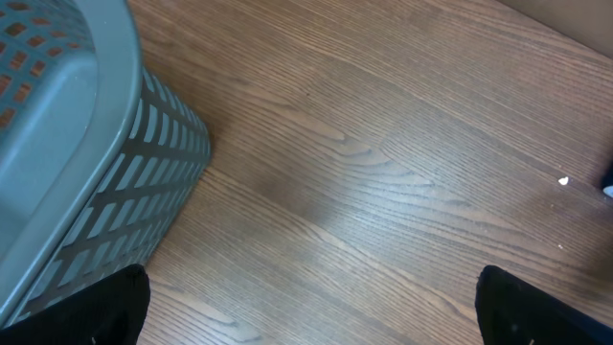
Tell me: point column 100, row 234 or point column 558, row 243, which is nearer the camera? point column 100, row 234
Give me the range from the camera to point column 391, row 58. about 411 mm
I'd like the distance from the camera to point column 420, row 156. about 407 mm
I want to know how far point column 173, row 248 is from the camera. about 412 mm
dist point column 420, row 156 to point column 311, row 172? about 144 mm
